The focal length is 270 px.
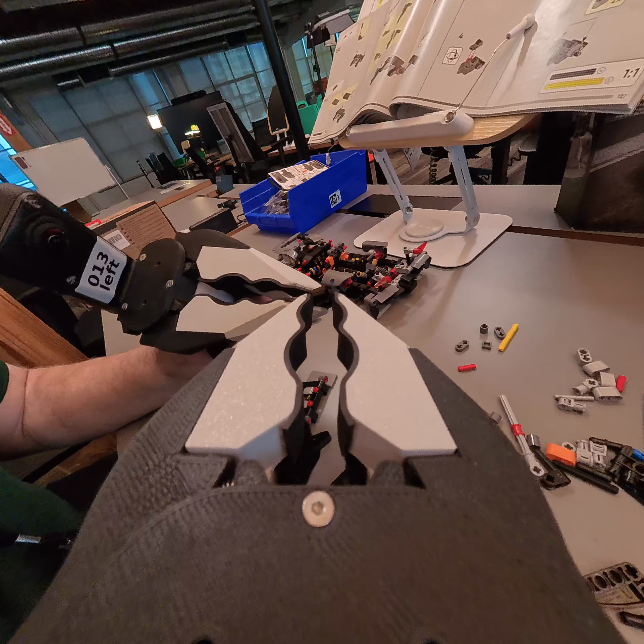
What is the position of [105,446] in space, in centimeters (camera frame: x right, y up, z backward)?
(-41.5, -23.8, -51.8)

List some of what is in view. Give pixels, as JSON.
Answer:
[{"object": "half-built lego model", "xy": [359, 270]}]

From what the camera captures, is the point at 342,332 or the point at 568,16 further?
the point at 568,16

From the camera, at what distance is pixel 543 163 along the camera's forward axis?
71.7cm

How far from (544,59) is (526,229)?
0.219 metres

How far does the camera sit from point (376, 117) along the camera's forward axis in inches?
15.01

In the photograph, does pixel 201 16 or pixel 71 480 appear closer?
pixel 71 480

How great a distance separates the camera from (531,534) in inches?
1.95

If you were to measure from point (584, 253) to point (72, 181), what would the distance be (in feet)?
16.067

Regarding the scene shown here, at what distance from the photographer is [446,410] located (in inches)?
2.87

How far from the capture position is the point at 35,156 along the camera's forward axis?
3.137 metres

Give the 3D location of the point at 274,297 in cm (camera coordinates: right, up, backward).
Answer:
(-3.6, 1.9, -20.4)

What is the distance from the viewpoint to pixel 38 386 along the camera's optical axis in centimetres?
31.3

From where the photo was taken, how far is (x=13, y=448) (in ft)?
1.002

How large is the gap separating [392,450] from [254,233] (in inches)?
30.34

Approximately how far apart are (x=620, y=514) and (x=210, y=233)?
31.4 cm

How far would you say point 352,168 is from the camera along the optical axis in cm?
67.8

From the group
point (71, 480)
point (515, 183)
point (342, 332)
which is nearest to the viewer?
point (342, 332)
